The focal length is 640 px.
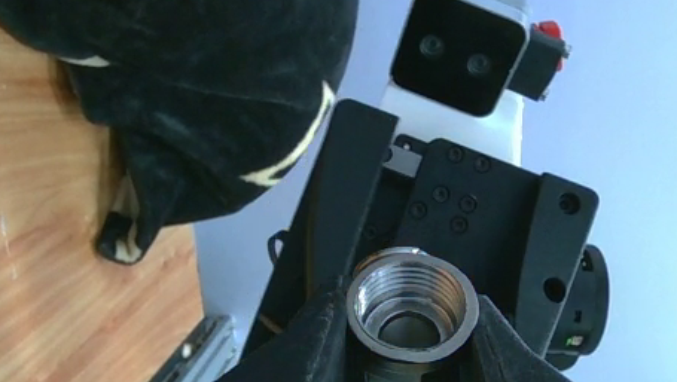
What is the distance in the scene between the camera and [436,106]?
24.3 centimetres

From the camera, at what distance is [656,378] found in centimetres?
74.8

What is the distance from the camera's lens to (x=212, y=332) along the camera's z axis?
770 millimetres

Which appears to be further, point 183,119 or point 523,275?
point 183,119

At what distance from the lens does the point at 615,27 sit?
0.67m

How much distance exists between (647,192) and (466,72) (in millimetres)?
568

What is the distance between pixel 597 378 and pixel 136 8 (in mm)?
667

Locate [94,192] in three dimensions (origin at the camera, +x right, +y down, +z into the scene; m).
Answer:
(-0.181, 0.002, 0.506)

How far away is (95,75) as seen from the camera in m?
0.46

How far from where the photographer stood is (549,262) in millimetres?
193

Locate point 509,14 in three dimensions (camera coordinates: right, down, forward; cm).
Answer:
(5.8, -6.0, 21.6)

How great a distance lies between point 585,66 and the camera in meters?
0.69

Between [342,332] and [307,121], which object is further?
[307,121]

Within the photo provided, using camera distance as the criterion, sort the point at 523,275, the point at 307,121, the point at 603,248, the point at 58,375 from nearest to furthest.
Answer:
the point at 523,275 → the point at 58,375 → the point at 307,121 → the point at 603,248

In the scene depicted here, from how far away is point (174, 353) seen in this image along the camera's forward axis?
25.94 inches

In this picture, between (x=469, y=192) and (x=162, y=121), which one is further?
(x=162, y=121)

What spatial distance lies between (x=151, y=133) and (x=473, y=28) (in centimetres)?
34.8

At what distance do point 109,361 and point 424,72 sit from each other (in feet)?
1.27

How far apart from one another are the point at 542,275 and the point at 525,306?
0.044ft

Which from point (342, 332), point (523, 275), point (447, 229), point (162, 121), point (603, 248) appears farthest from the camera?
point (603, 248)

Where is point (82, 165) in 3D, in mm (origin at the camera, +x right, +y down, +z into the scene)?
(-183, -18, 489)

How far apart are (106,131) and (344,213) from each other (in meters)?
0.39

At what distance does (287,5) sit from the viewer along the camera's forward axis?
0.43 metres
